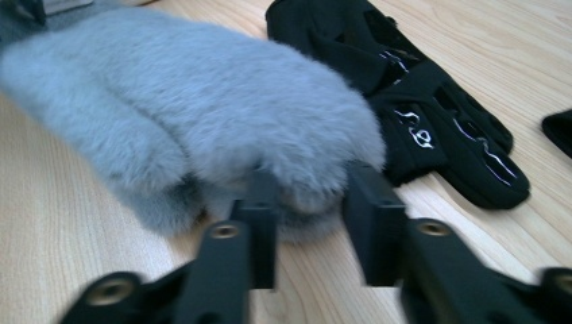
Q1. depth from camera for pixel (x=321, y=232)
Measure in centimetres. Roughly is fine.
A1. Estimated at 13 centimeters.

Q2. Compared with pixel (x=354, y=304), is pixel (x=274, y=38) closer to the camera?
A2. nope

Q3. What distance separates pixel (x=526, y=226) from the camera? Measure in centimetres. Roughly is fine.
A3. Approximately 14 centimeters.

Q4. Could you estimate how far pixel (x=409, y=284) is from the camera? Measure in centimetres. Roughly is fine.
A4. About 7 centimeters from the camera.

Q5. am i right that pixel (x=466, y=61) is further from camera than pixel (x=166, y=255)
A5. yep

